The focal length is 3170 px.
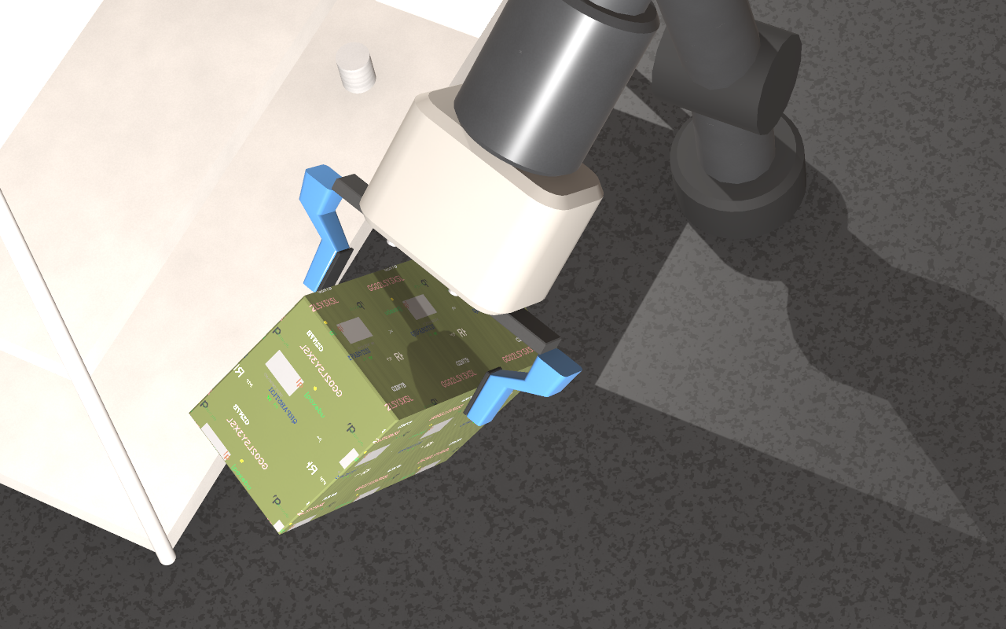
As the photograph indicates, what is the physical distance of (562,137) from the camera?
1.246m

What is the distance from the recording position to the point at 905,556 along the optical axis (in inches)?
61.89

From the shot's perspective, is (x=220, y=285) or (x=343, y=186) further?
(x=220, y=285)

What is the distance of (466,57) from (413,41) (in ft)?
0.108

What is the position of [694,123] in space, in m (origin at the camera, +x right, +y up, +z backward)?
(0.099, 0.098, -1.634)

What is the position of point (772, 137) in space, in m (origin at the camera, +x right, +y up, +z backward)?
(0.140, 0.092, -1.645)

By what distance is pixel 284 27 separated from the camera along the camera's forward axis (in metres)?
1.546

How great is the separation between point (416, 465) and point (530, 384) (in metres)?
0.097

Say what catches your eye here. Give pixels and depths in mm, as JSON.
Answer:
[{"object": "box", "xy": [354, 392], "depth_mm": 1255}]

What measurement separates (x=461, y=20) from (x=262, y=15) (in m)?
0.227

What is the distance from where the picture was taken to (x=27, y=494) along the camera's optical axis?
1.653 meters

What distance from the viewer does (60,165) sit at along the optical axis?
4.990 ft

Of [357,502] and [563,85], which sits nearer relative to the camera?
[563,85]

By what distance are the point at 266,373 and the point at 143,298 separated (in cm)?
42.7

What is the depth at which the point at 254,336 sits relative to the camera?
1.669 m

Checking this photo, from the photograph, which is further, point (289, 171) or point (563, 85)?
point (289, 171)

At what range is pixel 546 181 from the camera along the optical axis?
1256 mm

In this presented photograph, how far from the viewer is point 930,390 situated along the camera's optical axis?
1.618 m
